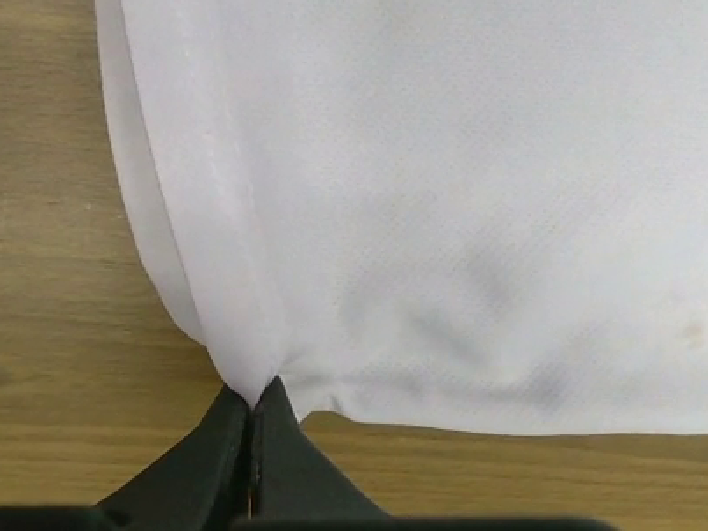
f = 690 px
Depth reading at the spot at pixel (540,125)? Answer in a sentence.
The spot at pixel (540,125) sits 15.5 centimetres from the camera.
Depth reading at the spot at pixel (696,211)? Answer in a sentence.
In camera coordinates, the spot at pixel (696,211) has a depth of 16.7 centimetres.
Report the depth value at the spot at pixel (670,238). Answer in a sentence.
The camera depth at the spot at pixel (670,238) is 16.8 centimetres.
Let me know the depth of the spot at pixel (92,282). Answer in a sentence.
Seen from the camera, the spot at pixel (92,282) lies at a depth of 15.4 centimetres.
